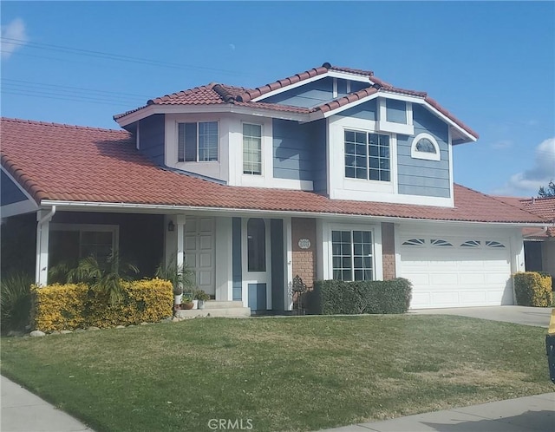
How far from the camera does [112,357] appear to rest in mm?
9961

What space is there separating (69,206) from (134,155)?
5120mm

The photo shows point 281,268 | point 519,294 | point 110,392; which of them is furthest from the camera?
point 519,294

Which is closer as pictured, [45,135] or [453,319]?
[453,319]

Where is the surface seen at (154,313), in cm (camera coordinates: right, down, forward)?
(-271, 216, 1374)

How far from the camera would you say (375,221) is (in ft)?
58.6

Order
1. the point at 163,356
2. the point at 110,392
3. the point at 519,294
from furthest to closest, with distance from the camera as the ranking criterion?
1. the point at 519,294
2. the point at 163,356
3. the point at 110,392

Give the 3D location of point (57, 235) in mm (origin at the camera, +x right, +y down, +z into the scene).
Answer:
(-5855, 520, 16547)

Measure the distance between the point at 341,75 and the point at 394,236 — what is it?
16.9 ft

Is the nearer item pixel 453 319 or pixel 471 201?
pixel 453 319

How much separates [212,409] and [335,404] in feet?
4.92

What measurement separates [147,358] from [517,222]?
1476cm

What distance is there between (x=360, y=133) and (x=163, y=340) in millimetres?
9581

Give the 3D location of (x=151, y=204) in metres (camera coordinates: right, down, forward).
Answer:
(-2.82, -0.26, 13.89)

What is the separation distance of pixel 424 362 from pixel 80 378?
532cm

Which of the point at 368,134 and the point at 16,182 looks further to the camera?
the point at 368,134

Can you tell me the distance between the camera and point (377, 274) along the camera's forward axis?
58.6 ft

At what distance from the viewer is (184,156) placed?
675 inches

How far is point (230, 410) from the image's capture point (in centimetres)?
704

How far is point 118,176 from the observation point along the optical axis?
50.4 ft

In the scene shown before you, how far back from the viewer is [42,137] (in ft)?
58.0

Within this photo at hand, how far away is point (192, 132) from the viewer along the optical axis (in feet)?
56.2

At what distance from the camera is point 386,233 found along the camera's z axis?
18.4 meters
